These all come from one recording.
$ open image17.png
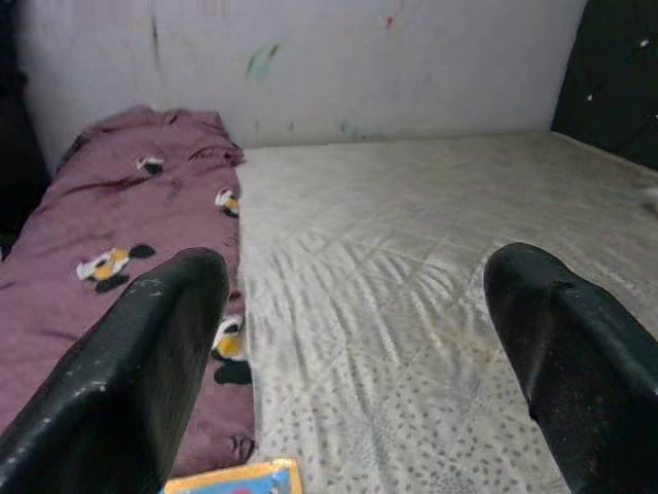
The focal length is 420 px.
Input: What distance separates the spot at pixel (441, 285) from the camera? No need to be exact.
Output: ~74 centimeters
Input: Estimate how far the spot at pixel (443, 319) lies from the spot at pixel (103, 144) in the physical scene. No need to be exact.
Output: ~97 centimeters
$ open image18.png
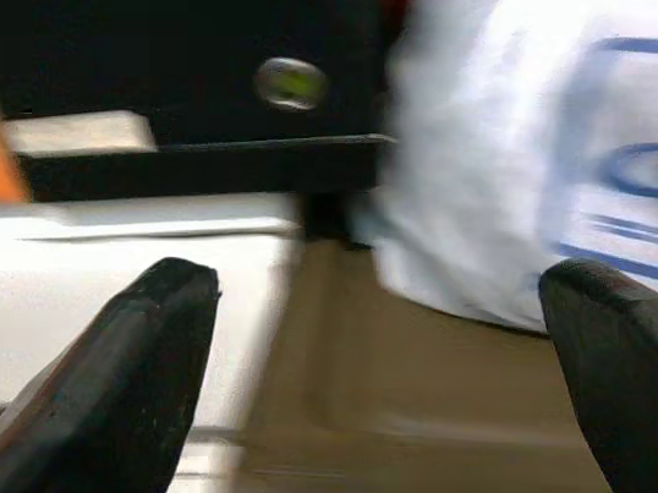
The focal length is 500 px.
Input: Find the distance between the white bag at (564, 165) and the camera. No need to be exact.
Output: ~24 centimeters
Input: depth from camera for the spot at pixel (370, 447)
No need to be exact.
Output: ~22 centimeters
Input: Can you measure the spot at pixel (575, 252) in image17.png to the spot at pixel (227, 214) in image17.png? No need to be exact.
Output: ~74 centimeters
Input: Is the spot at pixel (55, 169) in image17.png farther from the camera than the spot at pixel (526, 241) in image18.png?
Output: yes
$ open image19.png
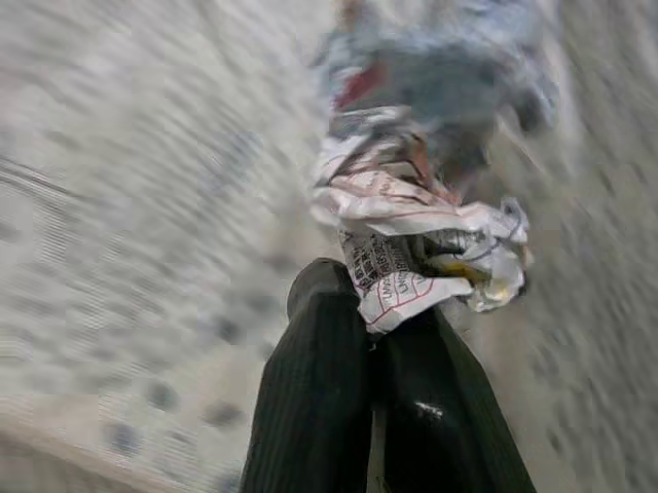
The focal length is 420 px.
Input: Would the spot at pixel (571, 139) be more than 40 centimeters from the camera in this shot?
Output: no
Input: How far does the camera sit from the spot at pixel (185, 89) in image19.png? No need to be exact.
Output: ~15 centimeters
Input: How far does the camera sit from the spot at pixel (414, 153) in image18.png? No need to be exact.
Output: ~28 centimeters
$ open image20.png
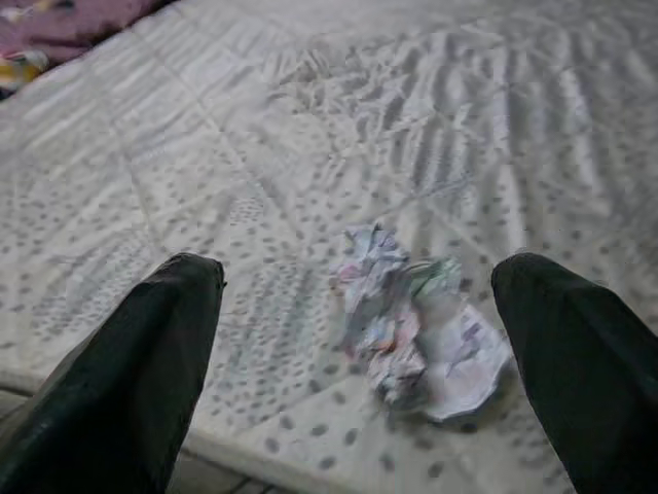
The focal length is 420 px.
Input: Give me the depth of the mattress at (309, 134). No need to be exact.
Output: ~41 centimeters
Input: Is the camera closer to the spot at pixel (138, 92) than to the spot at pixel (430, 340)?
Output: no
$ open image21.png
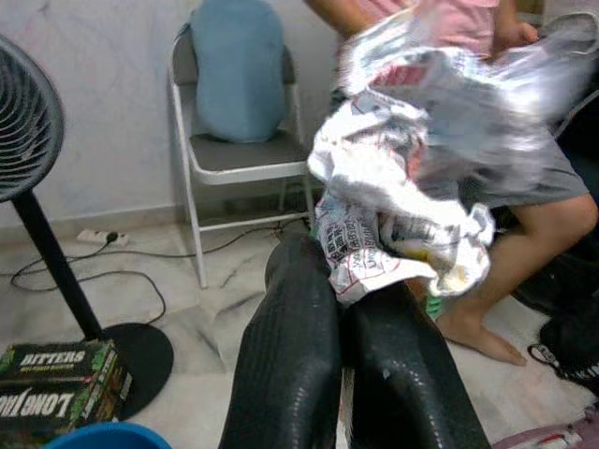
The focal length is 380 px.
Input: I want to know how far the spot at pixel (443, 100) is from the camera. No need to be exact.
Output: ~7 centimeters
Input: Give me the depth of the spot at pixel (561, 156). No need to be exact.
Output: ~81 centimeters
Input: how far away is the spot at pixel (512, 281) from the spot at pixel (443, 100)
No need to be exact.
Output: ~92 centimeters
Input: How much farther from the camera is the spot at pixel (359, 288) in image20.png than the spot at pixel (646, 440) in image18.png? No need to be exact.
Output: 17 centimeters
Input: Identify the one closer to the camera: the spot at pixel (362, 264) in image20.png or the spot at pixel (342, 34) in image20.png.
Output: the spot at pixel (362, 264) in image20.png
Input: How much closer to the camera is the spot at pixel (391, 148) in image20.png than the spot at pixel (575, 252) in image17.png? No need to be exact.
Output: 47 centimeters
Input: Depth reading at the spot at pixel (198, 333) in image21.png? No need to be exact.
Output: ~103 centimeters
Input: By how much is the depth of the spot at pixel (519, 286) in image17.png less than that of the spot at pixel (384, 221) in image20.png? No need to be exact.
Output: 22 centimeters
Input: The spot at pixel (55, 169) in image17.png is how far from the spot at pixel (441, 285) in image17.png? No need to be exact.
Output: ~120 centimeters
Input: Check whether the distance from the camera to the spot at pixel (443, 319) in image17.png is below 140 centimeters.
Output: yes
